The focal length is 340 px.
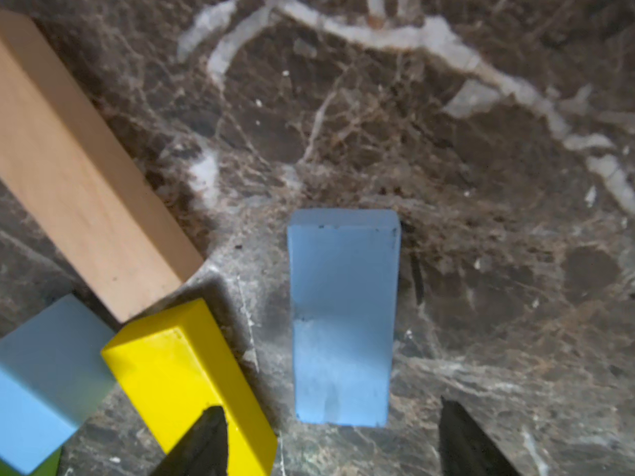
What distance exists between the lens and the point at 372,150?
0.092 m

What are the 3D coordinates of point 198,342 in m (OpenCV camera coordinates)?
(-0.035, 0.029, 0.105)

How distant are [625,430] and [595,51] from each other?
0.116 meters

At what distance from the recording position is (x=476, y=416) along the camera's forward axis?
119mm

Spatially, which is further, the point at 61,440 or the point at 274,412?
the point at 274,412

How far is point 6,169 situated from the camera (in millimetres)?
90

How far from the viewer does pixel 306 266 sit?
0.294 feet

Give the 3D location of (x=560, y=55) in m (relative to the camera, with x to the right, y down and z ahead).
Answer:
(0.059, -0.041, 0.080)

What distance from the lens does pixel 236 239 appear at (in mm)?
106

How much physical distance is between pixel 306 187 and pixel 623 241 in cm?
9.1

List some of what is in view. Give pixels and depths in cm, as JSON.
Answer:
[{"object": "blue brick", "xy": [343, 315], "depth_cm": 9.3}]

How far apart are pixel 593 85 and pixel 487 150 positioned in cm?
2.8

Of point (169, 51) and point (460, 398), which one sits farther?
point (460, 398)

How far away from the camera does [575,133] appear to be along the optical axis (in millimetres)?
85

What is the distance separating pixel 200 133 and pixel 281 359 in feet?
0.237

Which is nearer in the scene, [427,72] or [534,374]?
[427,72]

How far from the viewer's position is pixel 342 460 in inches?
5.22

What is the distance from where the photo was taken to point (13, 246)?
11.6cm
